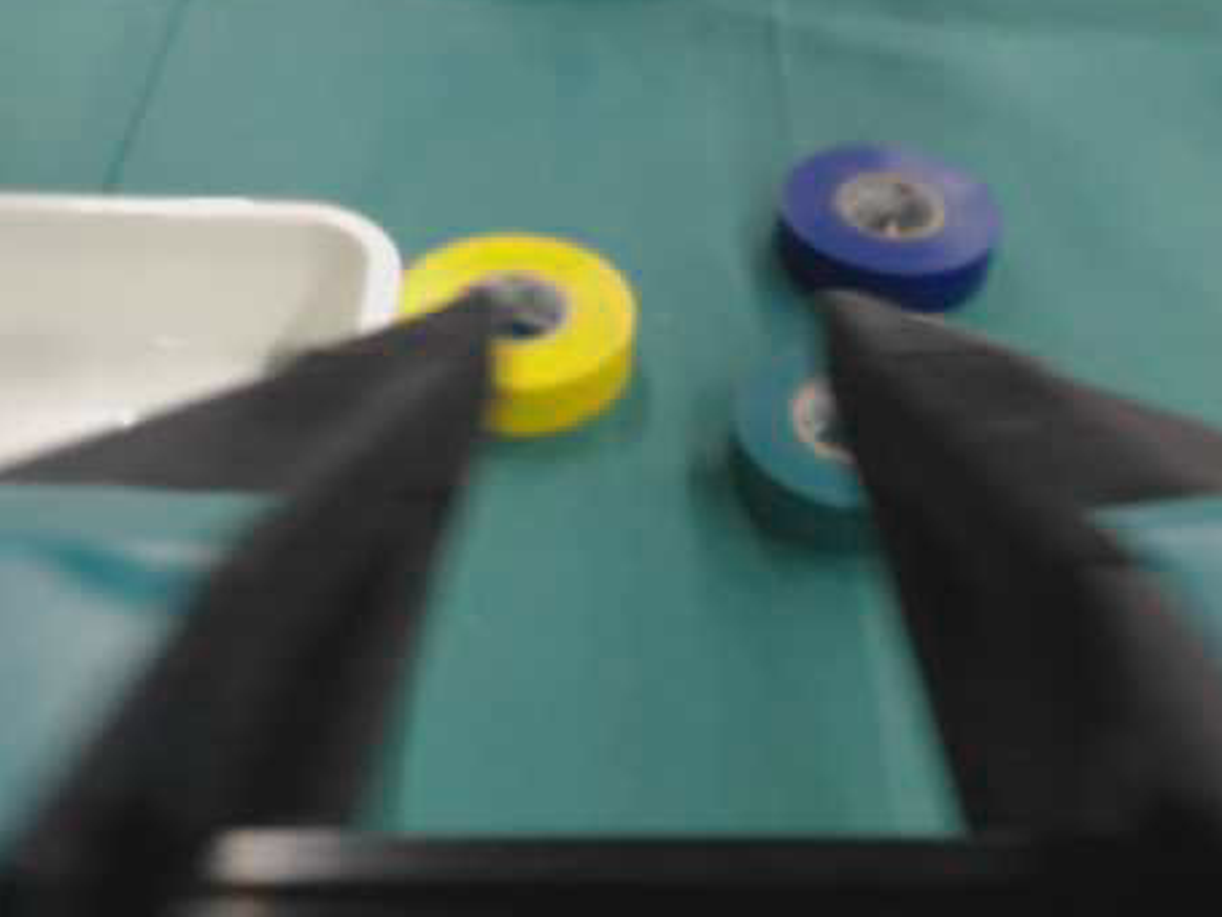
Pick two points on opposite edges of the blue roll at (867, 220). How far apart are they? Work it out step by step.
Real span ≈ 7.3 cm
Endpoints: (780, 204), (997, 246)
Span in the image = √((997 − 780)² + (246 − 204)²) = 221 px
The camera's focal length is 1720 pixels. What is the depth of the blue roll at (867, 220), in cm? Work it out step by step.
Distance = focal length × real span / span in the image = 1720 × 7.3 / 221 = 56.8 cm
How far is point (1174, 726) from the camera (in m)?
0.086
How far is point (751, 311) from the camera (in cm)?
55.7
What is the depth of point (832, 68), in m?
0.691
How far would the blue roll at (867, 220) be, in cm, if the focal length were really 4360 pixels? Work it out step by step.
Distance = focal length × real span / span in the image = 4360 × 7.3 / 221 = 144.0 cm
